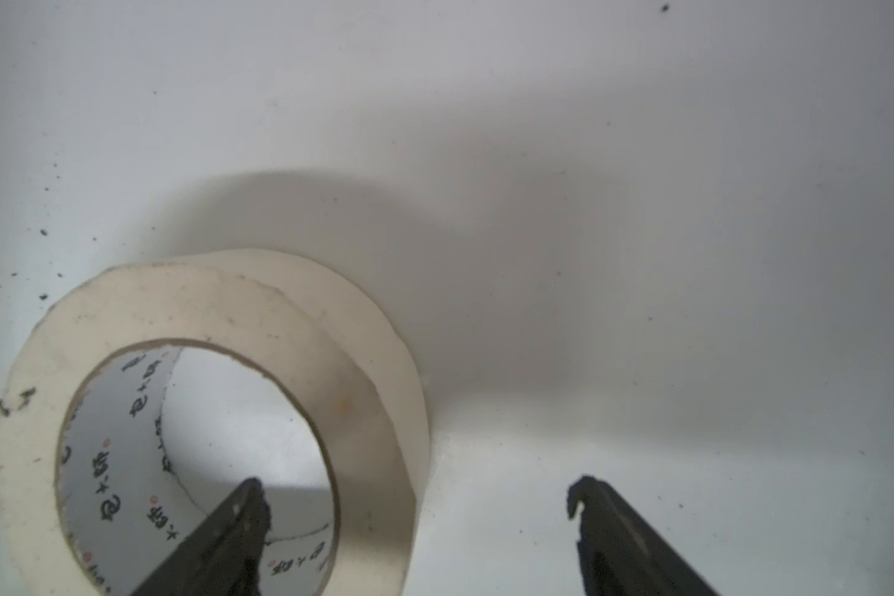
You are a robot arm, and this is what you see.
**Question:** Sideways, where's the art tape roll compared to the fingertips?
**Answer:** Left: 3.8 inches

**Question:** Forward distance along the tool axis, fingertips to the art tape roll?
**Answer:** 0.7 inches

